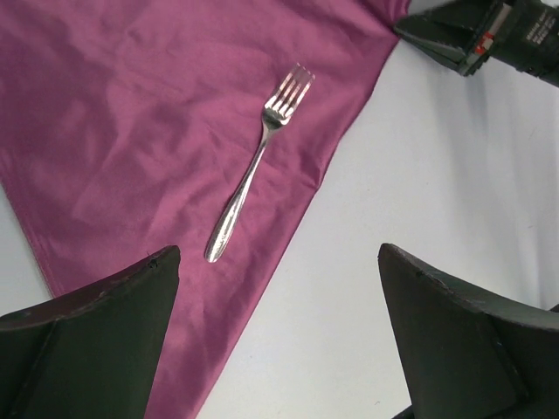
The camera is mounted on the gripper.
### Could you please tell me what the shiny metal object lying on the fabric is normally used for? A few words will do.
Picking up food

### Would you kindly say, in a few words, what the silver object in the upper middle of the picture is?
A metal fork

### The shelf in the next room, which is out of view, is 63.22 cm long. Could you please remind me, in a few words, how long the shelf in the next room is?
63.22 cm

### How far away from the viewer does the napkin seen at x=131, y=131 sit?
267 mm

### Sideways, where's the napkin seen at x=131, y=131 compared to the fingertips?
114 mm to the left

### Looking at the gripper, is the point seen at x=483, y=44 off to its left or its right?
Right

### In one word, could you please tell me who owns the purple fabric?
I'm sorry, but the photo can't show who owns it, so I can't tell.

